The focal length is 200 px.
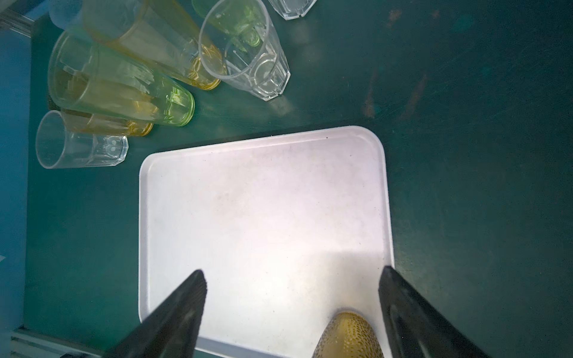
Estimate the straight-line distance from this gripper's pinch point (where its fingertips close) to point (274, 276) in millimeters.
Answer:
190

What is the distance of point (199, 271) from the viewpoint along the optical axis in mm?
95

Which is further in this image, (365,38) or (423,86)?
(365,38)

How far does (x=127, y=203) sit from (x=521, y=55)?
22.57 inches

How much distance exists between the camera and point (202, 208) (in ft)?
1.010

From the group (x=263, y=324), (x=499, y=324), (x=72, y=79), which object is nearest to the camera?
(x=499, y=324)

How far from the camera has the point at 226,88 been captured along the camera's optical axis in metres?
0.311

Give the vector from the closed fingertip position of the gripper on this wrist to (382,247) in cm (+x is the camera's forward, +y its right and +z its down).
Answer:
(12.9, 10.6, 3.5)

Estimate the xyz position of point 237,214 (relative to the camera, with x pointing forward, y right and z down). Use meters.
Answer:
(0.287, -0.072, 0.066)

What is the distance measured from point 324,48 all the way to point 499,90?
189 mm

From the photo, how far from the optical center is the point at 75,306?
39.9cm

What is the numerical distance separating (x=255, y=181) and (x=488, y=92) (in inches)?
10.78

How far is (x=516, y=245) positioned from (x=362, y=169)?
150mm

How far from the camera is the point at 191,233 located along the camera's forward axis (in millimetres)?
312

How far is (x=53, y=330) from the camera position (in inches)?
16.49

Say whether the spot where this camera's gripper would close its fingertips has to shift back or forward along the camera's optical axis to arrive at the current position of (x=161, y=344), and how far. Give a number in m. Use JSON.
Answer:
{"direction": "back", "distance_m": 0.029}

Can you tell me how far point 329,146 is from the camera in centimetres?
25.0

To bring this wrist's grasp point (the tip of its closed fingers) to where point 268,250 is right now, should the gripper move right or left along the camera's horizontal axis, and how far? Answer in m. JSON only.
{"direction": "left", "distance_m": 0.024}

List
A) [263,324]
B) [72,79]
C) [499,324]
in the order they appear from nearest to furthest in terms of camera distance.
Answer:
[499,324] < [72,79] < [263,324]

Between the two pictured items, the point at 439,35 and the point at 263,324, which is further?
the point at 263,324

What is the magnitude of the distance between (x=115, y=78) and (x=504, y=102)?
399 mm

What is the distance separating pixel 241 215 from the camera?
0.285 meters

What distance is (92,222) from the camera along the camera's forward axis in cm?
39.7

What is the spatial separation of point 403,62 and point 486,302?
24.2 cm

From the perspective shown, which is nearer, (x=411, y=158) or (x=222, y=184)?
(x=411, y=158)

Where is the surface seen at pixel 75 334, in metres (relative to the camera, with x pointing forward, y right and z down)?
(0.394, -0.414, 0.311)

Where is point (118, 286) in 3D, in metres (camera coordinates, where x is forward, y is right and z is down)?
(0.362, -0.305, 0.206)
